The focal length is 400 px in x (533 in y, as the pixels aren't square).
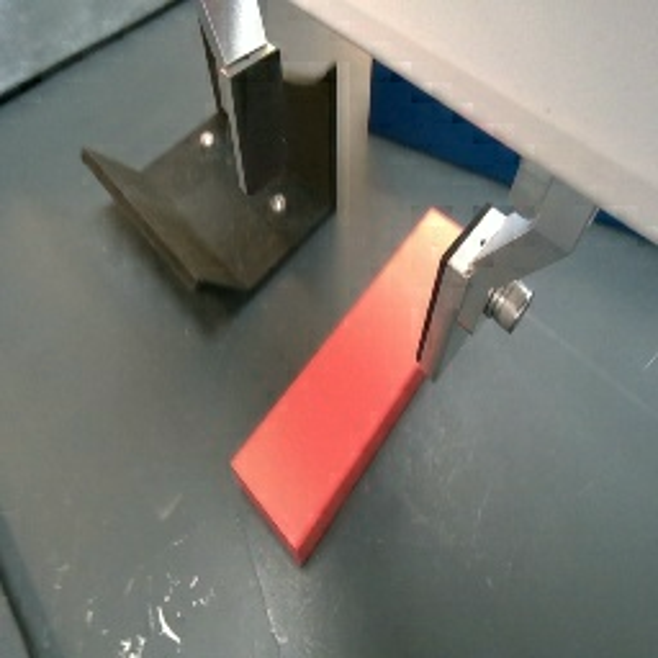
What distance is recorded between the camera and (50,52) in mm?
346

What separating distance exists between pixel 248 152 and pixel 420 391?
0.12 m

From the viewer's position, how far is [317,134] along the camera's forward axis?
0.764 feet

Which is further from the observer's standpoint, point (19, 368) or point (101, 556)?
point (19, 368)

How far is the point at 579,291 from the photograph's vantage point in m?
0.23

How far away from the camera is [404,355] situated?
0.612ft

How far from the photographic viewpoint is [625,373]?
8.08 inches

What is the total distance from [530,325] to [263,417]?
0.15 meters

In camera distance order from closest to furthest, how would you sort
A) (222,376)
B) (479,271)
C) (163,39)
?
1. (479,271)
2. (222,376)
3. (163,39)

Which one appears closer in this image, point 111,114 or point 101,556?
point 101,556

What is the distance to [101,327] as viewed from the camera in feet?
0.76

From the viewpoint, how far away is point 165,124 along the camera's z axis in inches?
12.35

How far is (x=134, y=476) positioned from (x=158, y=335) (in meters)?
0.06

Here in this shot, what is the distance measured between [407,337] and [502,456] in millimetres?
62

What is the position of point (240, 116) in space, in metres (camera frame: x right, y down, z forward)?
(-0.027, -0.052, 0.132)

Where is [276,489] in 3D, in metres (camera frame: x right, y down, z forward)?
(-0.018, 0.049, 0.162)

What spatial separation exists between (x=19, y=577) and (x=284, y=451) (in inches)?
4.96

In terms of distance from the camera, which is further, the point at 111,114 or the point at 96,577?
the point at 111,114

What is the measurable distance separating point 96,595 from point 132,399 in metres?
0.07

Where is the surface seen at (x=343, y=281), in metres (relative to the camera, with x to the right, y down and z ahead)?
(0.013, -0.021, 0.239)

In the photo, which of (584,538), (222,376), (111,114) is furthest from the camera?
(111,114)

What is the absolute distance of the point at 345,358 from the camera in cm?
18.7

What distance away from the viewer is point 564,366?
0.21 meters
